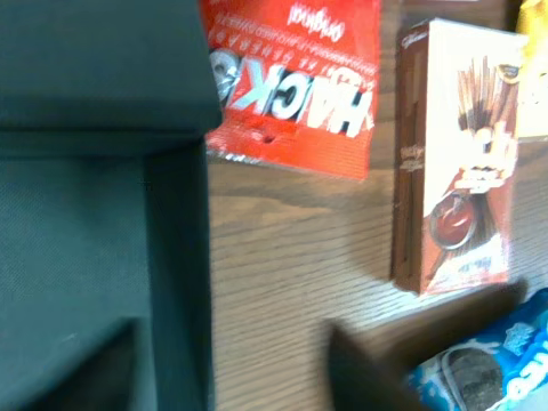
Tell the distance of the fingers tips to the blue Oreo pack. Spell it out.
eight inches
